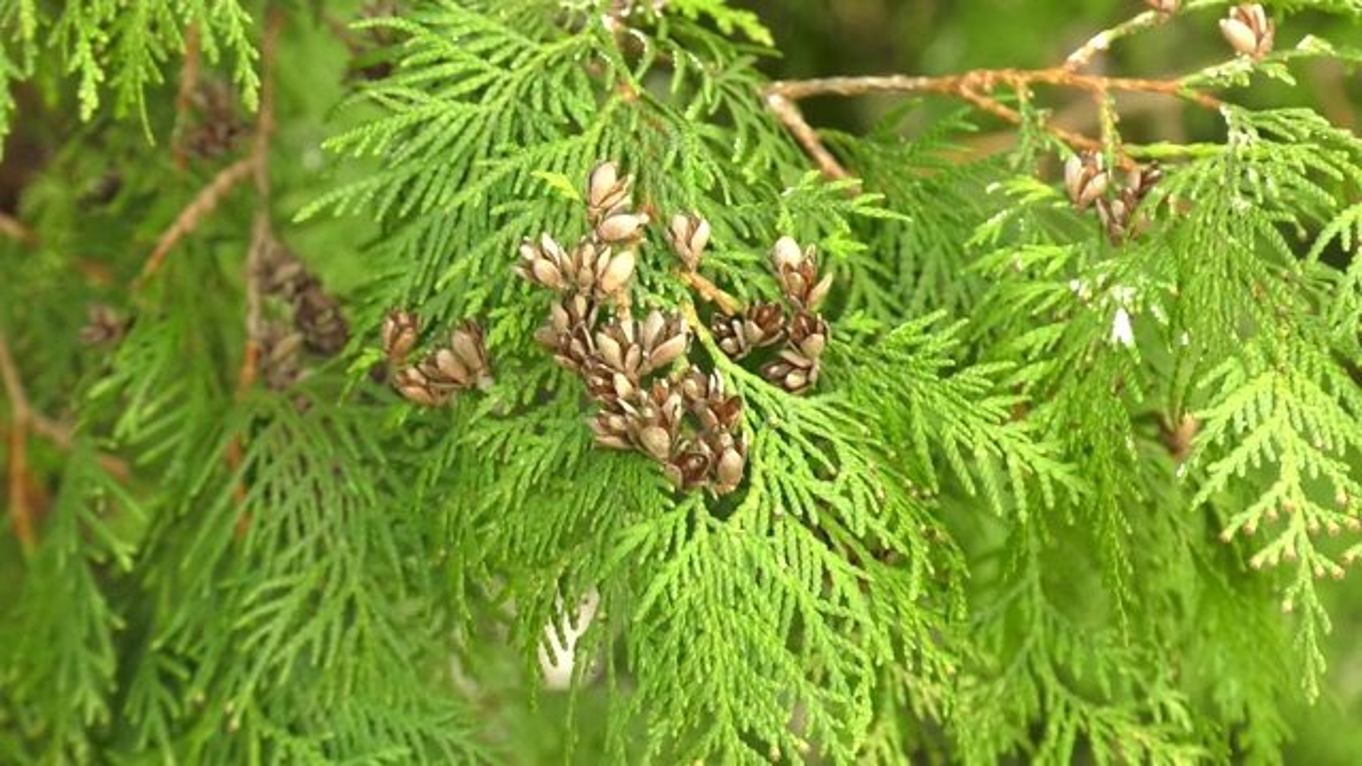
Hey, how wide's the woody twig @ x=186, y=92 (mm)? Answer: 3 mm
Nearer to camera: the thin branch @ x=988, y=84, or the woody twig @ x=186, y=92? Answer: The thin branch
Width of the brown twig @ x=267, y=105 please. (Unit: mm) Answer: 3 mm
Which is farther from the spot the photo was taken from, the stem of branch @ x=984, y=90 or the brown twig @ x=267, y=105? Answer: The brown twig
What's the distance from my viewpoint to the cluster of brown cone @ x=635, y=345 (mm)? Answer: 373 mm
